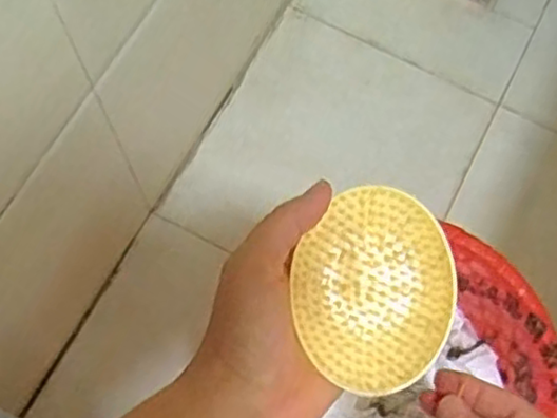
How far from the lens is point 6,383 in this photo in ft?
2.302

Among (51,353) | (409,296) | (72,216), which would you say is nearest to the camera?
(409,296)

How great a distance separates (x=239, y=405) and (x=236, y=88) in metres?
0.611

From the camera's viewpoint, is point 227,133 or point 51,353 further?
point 227,133

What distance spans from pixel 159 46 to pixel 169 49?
21mm

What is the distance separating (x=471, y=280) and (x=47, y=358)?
16.94 inches

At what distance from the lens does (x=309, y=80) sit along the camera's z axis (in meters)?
0.877

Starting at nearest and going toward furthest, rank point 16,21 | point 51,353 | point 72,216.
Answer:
point 16,21 < point 72,216 < point 51,353

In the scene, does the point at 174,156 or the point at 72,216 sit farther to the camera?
the point at 174,156

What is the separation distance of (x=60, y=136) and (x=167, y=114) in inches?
7.67

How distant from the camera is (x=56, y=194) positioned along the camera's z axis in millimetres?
586

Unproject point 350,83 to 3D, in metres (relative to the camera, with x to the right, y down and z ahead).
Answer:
(0.086, -0.149, 0.886)

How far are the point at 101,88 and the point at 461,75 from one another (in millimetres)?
493

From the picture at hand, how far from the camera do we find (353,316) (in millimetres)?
350

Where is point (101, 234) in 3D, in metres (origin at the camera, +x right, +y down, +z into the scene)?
(-0.172, 0.025, 0.731)

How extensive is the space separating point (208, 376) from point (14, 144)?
256 mm

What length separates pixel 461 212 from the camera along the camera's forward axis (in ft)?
2.727

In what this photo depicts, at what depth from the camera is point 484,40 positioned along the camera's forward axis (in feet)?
2.974

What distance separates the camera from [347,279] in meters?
0.352

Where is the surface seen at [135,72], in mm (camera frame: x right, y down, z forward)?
(-115, -110, 603)

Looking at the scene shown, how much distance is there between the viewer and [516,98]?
0.883 m

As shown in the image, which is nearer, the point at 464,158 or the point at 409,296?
the point at 409,296

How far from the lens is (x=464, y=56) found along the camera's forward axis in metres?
0.903
